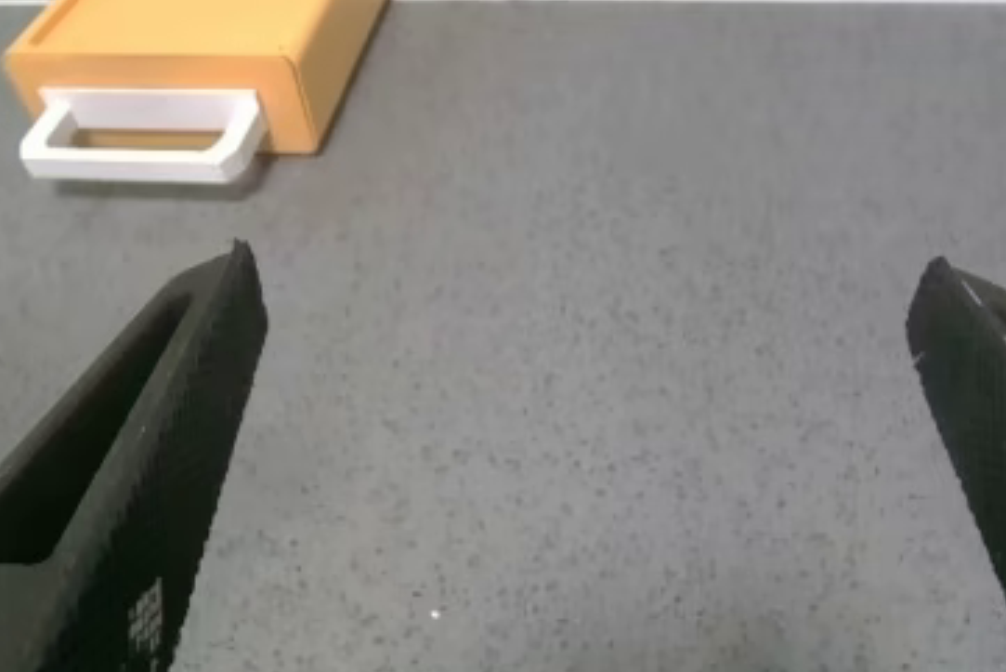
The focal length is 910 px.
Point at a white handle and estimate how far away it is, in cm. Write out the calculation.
Location: (185, 110)
Edges: (26, 133), (260, 137)
Size in pixels = √((260 − 26)² + (137 − 133)²) = 234 px
True size ≈ 15.3 cm
Distance from the camera = focal length × true size / size in pixels = 910 × 15.3 / 234 = 59.5 cm
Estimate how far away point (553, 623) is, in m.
0.37
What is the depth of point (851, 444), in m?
0.42
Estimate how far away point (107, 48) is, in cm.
55.8
